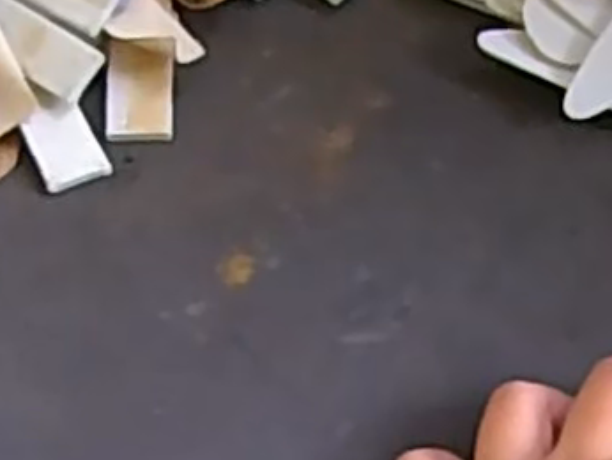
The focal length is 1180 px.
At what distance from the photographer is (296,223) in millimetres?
375

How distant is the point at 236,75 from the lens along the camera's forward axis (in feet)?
1.34

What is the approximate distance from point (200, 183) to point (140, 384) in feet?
0.24

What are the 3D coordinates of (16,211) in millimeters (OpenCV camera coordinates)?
(-94, -6, 382)

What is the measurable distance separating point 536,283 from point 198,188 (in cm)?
11.2

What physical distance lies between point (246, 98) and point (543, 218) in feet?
0.35

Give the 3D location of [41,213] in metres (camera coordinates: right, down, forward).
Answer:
(-0.086, -0.005, 0.381)

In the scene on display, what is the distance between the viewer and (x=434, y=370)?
0.35 metres

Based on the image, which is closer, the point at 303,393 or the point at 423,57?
the point at 303,393

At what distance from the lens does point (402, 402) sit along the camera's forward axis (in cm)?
34.9

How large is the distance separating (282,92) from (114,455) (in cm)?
13.7

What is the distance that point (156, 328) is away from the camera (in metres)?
0.36

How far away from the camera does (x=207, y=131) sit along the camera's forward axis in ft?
1.30

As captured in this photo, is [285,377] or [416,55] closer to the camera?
[285,377]

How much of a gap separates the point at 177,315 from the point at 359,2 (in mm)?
137

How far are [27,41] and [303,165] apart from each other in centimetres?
10.3

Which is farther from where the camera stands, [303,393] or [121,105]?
[121,105]

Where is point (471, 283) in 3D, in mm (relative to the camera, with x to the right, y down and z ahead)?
(51, 16, 364)

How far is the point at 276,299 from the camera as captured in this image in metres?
0.36

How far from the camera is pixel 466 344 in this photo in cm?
35.6

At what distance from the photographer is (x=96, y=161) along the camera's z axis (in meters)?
0.39
